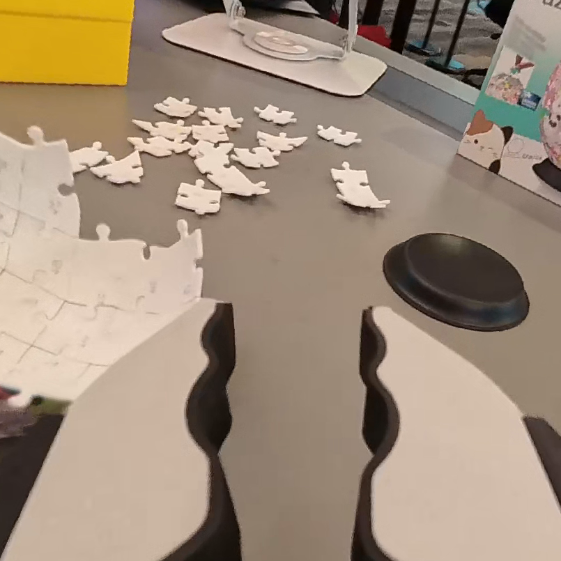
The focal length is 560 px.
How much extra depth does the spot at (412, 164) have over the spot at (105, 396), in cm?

From the camera, the spot at (412, 164) is more distant than the spot at (105, 396) by 39.4 centimetres.

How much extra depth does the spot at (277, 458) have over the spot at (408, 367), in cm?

From the camera, the spot at (277, 458) is more distant than the spot at (408, 367) by 11.4 centimetres.

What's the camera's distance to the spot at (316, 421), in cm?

Looking through the camera, the spot at (316, 421) is about 23.4 centimetres away.

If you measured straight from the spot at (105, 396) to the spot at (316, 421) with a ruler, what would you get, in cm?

The 3D distance between the spot at (105, 396) and the spot at (316, 421) comes to 15.3 centimetres.

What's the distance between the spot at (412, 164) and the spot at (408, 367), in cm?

As the crow flies, the spot at (412, 164) to the spot at (408, 367) is 41.0 centimetres.

